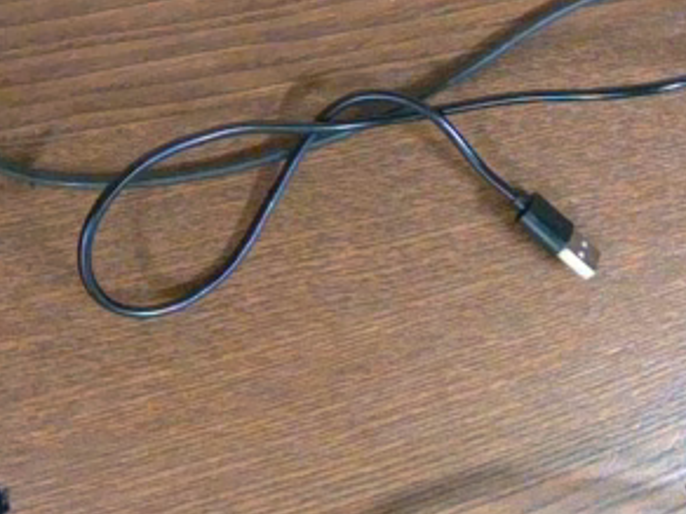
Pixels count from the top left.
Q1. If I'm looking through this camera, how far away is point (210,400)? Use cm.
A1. roughly 22.5 cm

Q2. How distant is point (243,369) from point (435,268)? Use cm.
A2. roughly 6.5 cm

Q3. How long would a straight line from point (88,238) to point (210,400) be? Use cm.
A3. roughly 5.8 cm

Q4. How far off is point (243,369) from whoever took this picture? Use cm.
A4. roughly 22.6 cm

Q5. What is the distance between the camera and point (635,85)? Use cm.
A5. roughly 23.8 cm

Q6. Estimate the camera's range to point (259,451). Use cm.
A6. roughly 22.5 cm

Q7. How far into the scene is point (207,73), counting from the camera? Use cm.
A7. roughly 23.0 cm

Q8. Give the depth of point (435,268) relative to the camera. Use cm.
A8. roughly 23.2 cm

